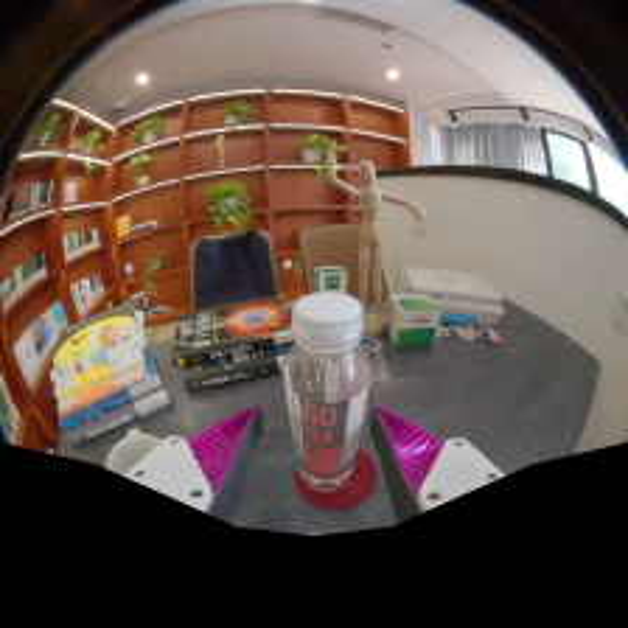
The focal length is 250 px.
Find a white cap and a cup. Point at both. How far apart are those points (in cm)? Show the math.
White cap: at (321, 321), depth ≈ 11.8 cm
Cup: at (133, 452), depth ≈ 14.3 cm
Difference across the image ≈ 20.9 cm
Depth difference = 14.3 - 11.8 = 2.5 cm
Total distance = √(difference across the image² + depth difference²) = √(20.9² + 2.5²) = 21.0 cm
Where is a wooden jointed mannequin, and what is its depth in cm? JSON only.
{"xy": [368, 197], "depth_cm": 37.2}
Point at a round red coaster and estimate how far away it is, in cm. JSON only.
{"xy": [363, 480], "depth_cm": 20.6}
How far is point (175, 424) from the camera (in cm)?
27.0
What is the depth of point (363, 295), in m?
0.463
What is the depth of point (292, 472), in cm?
22.2
